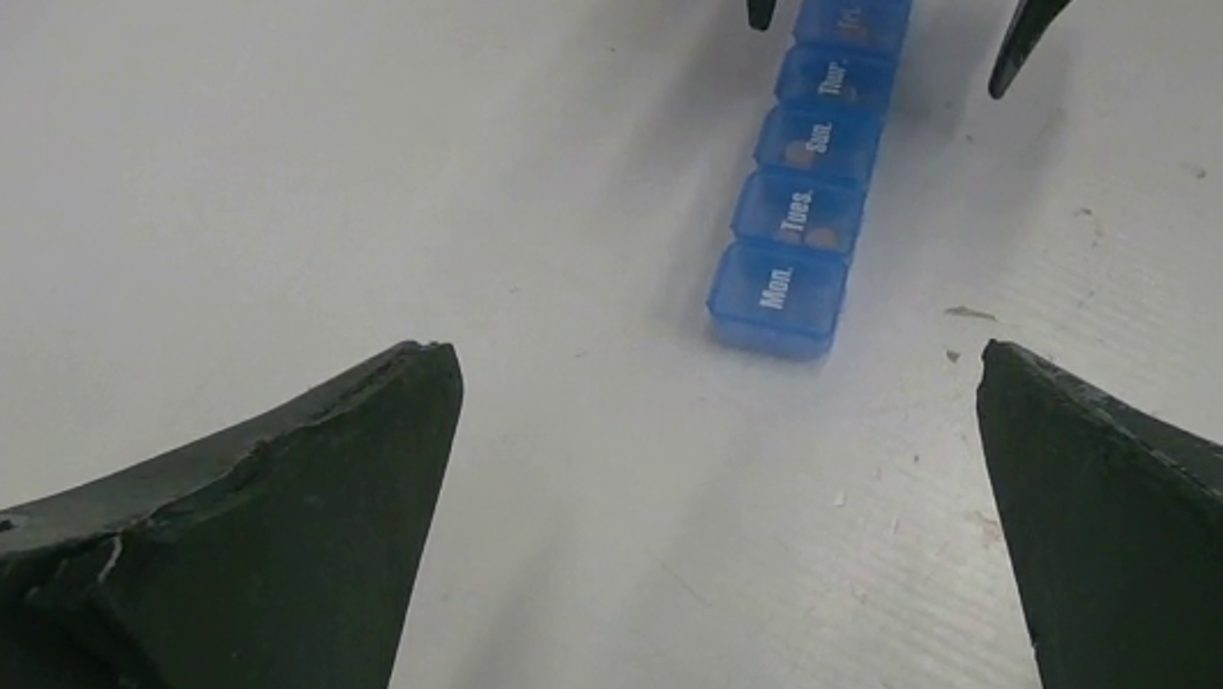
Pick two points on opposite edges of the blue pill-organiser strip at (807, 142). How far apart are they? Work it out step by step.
Actual size ≈ 3.9 cm
Edge pixels: (762, 132), (876, 159)
Size in pixels = √((876 - 762)² + (159 - 132)²) = 117 px
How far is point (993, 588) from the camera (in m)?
0.24
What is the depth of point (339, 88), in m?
0.36
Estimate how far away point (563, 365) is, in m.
0.29
